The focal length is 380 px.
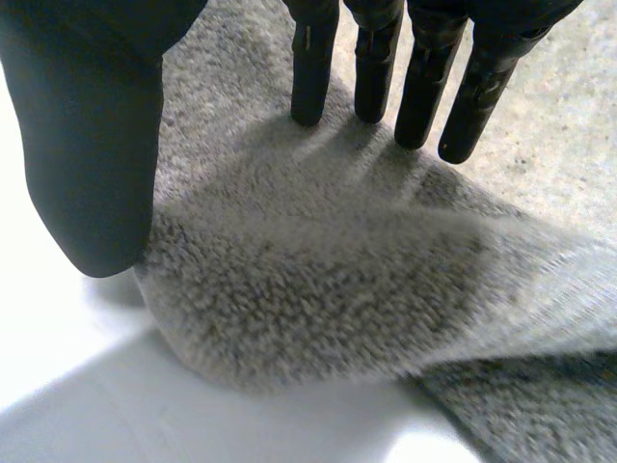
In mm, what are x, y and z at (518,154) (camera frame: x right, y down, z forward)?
(320, -111, 567)

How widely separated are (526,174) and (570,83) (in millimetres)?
133

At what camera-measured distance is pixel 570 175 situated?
1.781 ft

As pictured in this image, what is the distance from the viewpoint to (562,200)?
1.812 ft

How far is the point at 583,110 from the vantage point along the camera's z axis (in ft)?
1.714

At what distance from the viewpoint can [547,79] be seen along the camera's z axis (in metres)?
0.535

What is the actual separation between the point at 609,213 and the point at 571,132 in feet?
0.415

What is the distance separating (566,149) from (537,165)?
4.1 centimetres

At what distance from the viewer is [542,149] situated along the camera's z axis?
1.813 ft

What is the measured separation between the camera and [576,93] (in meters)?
0.523

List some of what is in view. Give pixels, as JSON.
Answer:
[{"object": "towel", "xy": [318, 290]}]

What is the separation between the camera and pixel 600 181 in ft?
1.735

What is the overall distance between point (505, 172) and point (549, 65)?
0.157 metres

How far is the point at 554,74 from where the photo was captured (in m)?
0.530

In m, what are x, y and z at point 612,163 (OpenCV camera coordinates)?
(0.425, -0.090, 0.519)
